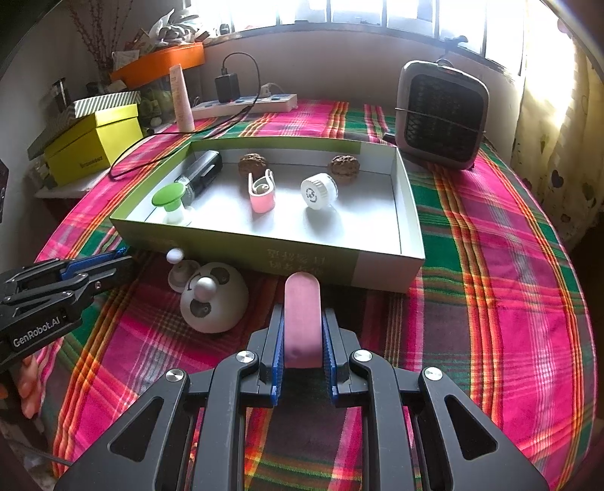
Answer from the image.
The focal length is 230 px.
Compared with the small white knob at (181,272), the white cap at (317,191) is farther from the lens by 33mm.
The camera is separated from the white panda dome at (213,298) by 122mm.
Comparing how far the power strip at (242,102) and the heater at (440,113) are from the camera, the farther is the power strip.
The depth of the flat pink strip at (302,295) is 112mm.
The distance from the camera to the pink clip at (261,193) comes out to 198mm.
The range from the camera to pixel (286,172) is 232mm.
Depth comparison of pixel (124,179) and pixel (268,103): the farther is pixel (268,103).
